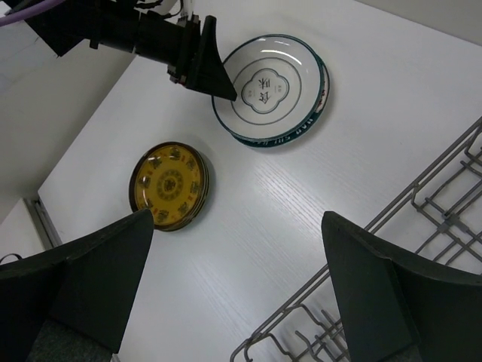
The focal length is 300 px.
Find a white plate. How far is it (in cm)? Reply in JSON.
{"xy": [273, 69], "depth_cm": 49.2}
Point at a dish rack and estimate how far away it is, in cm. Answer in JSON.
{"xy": [450, 222], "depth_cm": 33.6}
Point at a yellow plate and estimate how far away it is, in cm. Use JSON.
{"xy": [168, 179], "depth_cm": 51.1}
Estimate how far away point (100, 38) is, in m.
0.356
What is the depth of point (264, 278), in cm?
41.5
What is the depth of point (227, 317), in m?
0.424
